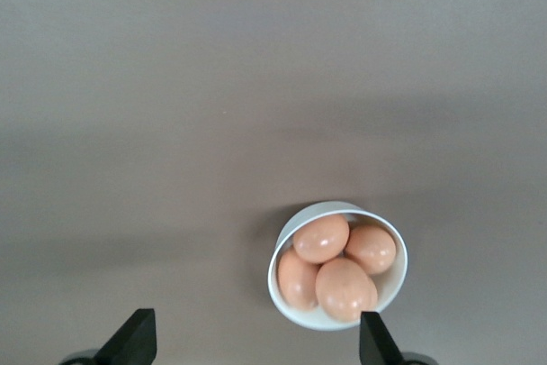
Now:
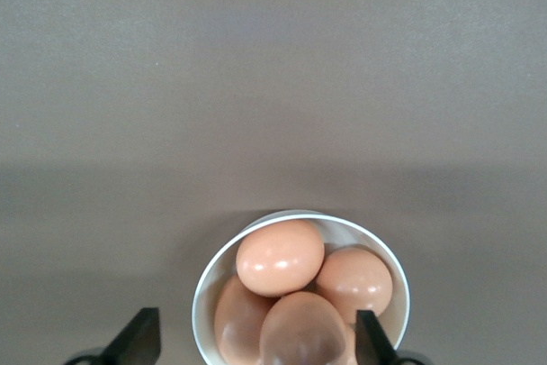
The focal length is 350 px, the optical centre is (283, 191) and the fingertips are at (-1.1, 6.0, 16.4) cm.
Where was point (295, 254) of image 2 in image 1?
[331, 235]
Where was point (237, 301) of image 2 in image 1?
[297, 267]
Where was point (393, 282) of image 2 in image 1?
[396, 246]
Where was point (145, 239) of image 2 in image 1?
[221, 229]
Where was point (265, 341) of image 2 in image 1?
[320, 290]
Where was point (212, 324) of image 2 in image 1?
[278, 282]
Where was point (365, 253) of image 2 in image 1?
[377, 228]
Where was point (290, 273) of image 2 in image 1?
[329, 247]
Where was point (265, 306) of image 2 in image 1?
[315, 269]
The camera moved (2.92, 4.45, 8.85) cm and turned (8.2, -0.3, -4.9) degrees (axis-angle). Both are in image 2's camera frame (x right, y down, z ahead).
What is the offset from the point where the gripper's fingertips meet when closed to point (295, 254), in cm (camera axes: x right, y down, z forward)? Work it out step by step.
In image 1: (331, 235)
Lens distortion: small
Corrected for the turn = (331, 235) rotated by (-8.2, 0.3, 4.9) degrees = (328, 291)
Disparity in y = 291 - 254 = 37 px
Pixels from centre = 291 - 191 = 100 px
Depth = (focal length * move down - pixels from centre * move ahead) / disparity = (350 * 4.45 - 100 * 8.85) / 37 = (1557.5 - 885) / 37 = 672.5 / 37 = 18.2 cm
Right of the camera = (x - centre x) * depth / focal length = (295 - 283) * 18.2 / 350 = 0.6 cm
Down from the camera = (y - centre y) * depth / focal length = (254 - 191) * 18.2 / 350 = 3.3 cm
Offset = (right, down, depth) - fingertips = (0.6, 3.3, 18.2) - (-1.1, 6.0, 16.4) = (1.7, -2.7, 1.8) cm
Between the fingers? no
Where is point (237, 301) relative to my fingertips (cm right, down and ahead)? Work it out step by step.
In image 1: (297, 267)
Lens distortion: small
Corrected for the turn = (297, 267) rotated by (-8.2, 0.3, 4.9) degrees = (290, 323)
Disparity in x = 290 - 237 = 53 px
Pixels from centre = 290 - 283 = 7 px
Depth = (focal length * move right - pixels from centre * move ahead) / disparity = (350 * 2.92 - 7 * 8.85) / 53 = (1022 - 61.95) / 53 = 960.05 / 53 = 18.1 cm
Right of the camera = (x - centre x) * depth / focal length = (237 - 283) * 18.1 / 350 = -2.4 cm
Down from the camera = (y - centre y) * depth / focal length = (301 - 191) * 18.1 / 350 = 5.7 cm
Offset = (right, down, depth) - fingertips = (-2.4, 5.7, 18.1) - (-1.1, 6.0, 16.4) = (-1.3, -0.3, 1.7) cm
Between the fingers? no
